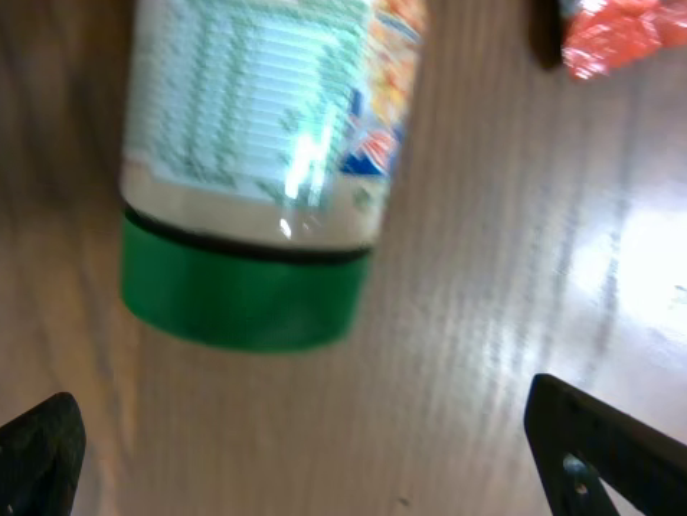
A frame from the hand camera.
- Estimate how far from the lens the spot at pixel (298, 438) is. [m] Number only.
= 0.183
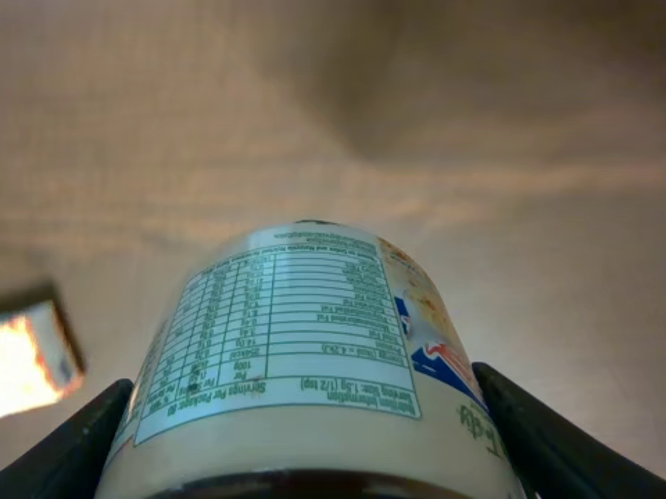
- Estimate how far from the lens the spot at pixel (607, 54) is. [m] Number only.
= 0.232
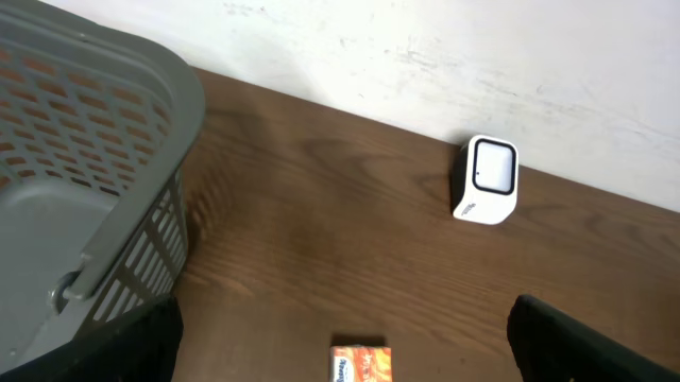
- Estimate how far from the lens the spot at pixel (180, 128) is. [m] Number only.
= 0.251
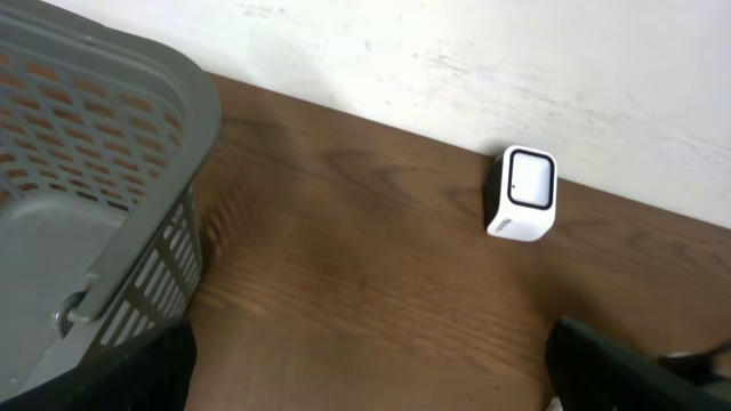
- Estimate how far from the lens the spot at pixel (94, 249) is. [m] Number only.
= 0.440
